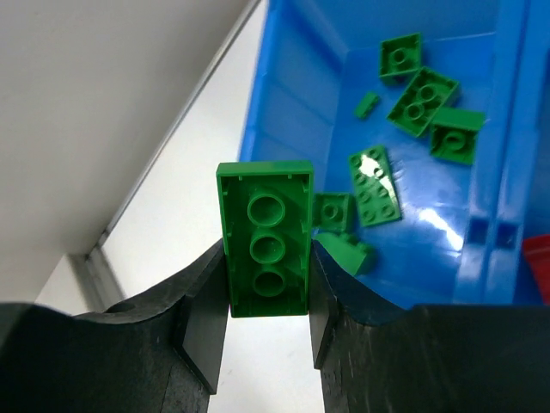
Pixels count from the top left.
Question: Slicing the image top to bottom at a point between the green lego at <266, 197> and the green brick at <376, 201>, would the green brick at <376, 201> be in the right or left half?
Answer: right

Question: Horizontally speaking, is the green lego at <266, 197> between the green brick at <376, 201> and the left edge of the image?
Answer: yes

